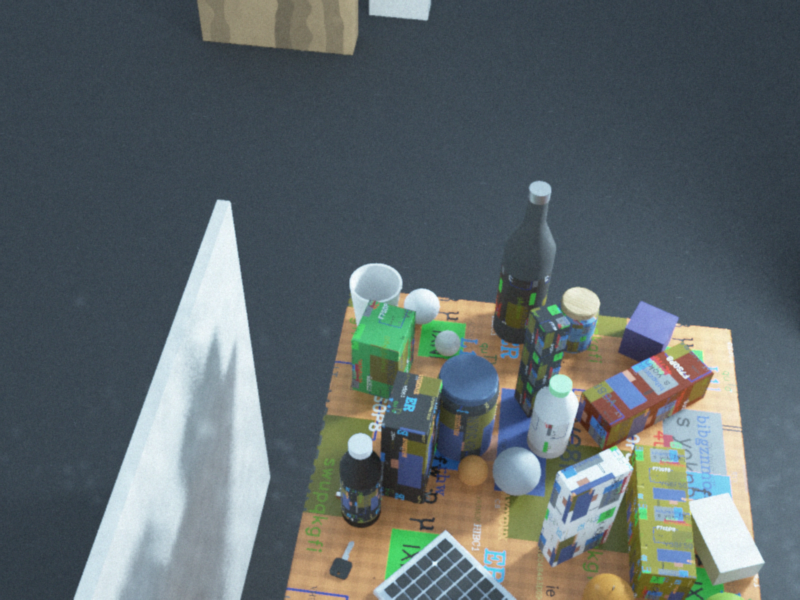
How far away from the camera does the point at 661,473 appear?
4.458 feet

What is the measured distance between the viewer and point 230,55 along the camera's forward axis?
3187 mm

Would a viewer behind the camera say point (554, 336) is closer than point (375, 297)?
Yes

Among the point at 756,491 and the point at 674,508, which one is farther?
the point at 756,491

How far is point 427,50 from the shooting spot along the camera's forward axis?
322.8 centimetres

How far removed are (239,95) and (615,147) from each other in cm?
114.3

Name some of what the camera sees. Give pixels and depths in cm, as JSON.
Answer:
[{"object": "key", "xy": [342, 564], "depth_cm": 133.5}, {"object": "ball", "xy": [473, 470], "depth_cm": 139.2}]

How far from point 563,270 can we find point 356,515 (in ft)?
4.598

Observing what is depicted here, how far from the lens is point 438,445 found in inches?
56.74

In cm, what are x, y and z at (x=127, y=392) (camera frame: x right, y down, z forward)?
(-63.4, 21.5, 232.7)

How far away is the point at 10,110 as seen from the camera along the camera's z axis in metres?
2.984

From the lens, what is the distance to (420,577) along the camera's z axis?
131.1cm

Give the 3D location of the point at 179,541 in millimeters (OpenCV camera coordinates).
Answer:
(-328, 359, 1487)

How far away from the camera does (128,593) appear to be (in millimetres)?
1267

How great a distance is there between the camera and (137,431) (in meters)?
1.281

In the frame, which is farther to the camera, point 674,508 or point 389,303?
point 389,303

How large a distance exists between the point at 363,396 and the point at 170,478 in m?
0.309

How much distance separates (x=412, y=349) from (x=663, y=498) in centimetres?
42.9
